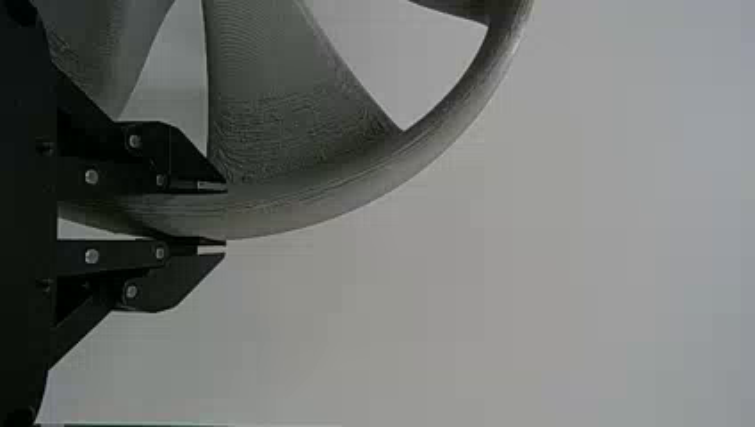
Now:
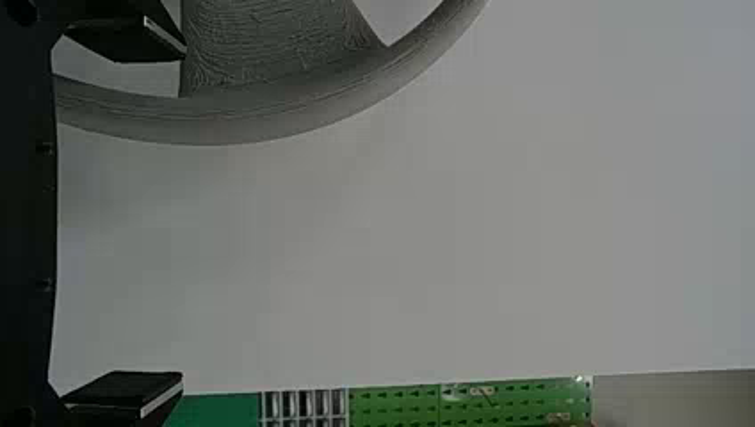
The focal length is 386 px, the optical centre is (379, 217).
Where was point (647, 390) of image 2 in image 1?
out of view
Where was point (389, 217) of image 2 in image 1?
[368, 297]
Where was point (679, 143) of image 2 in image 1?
[590, 246]
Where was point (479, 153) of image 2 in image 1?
[436, 252]
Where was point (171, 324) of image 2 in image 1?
[206, 370]
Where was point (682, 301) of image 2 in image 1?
[602, 372]
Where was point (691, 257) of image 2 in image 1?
[607, 336]
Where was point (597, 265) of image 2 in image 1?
[529, 340]
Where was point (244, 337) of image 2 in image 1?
[257, 383]
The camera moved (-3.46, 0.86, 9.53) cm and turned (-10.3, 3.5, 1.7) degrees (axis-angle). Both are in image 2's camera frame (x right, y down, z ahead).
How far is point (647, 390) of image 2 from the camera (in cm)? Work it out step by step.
Match in image 1: out of view, so can't triangulate
Depth ≈ 131.1 cm
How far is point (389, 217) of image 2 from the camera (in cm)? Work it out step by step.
Match in image 1: (368, 297)
Lens distortion: small
With the camera's turn undone = (368, 297) rotated by (10.3, -3.5, -1.7) degrees = (346, 227)
Shift in x = 346 − 389 = -43 px
Pixels from centre = 346 − 379 = -33 px
Depth = (focal length × move right − pixels from centre × move ahead) / shift = (386 × (-3.46) − (-33) × 9.53) / (-43) = (-1335.56 − (-314.49)) / (-43) = -1021.07 / (-43) = 23.7 cm
